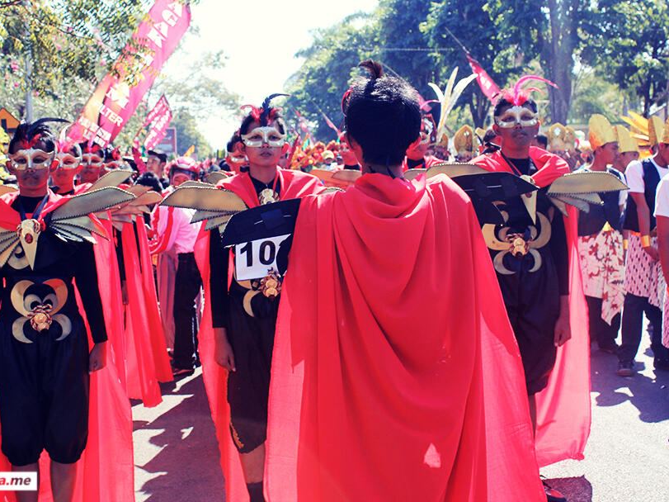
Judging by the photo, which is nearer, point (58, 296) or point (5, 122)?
point (58, 296)

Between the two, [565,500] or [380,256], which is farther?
[565,500]

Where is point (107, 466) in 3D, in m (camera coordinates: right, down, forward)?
(-1.23, 1.17, 3.69)

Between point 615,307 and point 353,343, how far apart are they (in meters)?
5.96

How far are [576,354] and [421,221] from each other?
2.63 metres

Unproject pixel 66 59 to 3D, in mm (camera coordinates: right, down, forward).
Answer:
(-2680, -1917, 6812)

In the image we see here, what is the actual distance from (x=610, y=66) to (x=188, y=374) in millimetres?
22609

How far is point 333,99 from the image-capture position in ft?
151

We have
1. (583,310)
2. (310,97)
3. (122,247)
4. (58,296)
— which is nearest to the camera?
(58,296)

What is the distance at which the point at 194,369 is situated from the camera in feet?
24.5

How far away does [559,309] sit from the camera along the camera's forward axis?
4.01 m

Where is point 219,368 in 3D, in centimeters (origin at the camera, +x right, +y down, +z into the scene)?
(-64, 65, 378)

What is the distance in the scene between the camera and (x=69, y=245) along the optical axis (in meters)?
3.50

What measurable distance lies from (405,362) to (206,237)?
1.82 m

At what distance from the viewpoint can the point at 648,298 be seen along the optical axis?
636 centimetres

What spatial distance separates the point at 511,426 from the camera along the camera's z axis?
2491 mm

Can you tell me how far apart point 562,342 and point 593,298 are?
4042 mm

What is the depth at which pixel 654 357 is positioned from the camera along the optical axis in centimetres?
690

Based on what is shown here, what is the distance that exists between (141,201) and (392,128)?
2845mm

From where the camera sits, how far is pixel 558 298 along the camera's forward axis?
4007 millimetres

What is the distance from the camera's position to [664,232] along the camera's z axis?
14.3 feet

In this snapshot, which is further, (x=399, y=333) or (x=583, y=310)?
(x=583, y=310)

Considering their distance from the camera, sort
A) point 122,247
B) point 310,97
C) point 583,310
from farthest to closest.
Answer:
1. point 310,97
2. point 122,247
3. point 583,310
